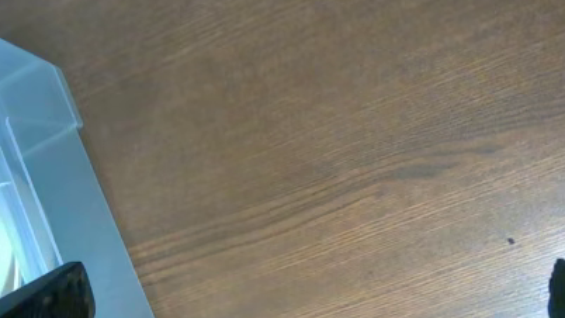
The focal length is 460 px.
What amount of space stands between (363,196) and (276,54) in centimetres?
14.2

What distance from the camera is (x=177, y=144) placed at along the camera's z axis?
408 mm

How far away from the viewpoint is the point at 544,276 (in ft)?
1.119

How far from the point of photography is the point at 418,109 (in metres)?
0.364

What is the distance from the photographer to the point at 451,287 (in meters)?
0.356

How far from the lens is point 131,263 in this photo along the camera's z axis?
41.4cm

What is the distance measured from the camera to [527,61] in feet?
1.136

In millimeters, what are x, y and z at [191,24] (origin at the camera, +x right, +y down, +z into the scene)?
(-81, -121, 408)

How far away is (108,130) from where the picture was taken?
42.3 centimetres

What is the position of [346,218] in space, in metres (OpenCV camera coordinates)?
(0.053, 0.048, 0.375)

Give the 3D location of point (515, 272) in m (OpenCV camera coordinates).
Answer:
(0.179, 0.087, 0.346)

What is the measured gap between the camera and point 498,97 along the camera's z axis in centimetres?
35.1

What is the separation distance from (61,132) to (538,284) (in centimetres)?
41.1

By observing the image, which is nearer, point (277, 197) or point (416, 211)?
point (416, 211)

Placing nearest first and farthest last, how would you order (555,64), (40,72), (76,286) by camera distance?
(76,286)
(555,64)
(40,72)

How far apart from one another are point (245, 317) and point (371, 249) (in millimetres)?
119

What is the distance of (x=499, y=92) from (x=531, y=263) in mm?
134

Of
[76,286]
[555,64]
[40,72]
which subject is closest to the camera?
[76,286]

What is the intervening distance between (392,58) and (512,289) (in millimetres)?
203

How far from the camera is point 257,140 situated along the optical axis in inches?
15.44

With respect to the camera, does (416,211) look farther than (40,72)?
No

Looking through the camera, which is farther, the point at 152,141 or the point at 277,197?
the point at 152,141

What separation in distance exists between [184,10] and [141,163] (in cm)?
14.3
